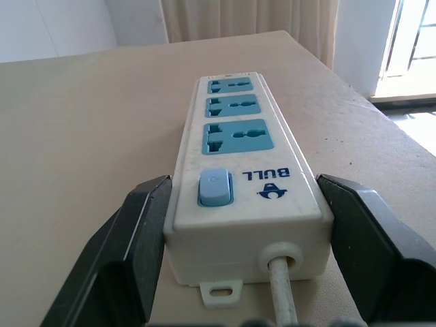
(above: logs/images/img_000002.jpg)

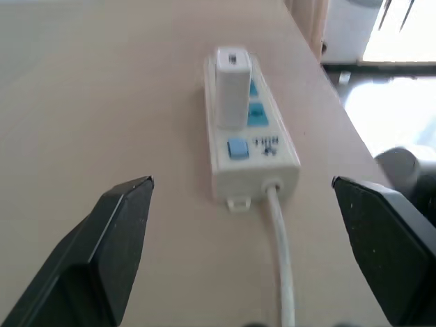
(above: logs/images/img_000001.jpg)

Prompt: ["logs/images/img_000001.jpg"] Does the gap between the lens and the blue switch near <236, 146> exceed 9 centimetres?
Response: Yes

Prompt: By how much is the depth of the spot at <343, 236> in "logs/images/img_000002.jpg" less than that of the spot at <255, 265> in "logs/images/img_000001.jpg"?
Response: 7.7 centimetres

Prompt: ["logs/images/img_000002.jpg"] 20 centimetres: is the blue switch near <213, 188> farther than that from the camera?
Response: No

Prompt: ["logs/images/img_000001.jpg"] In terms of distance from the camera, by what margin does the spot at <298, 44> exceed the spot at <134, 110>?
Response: 13.5 centimetres

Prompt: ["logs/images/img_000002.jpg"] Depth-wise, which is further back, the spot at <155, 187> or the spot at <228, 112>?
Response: The spot at <228, 112>

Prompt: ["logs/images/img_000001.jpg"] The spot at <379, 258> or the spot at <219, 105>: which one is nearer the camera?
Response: The spot at <379, 258>

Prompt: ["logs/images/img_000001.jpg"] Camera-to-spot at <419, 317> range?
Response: 6.3 centimetres

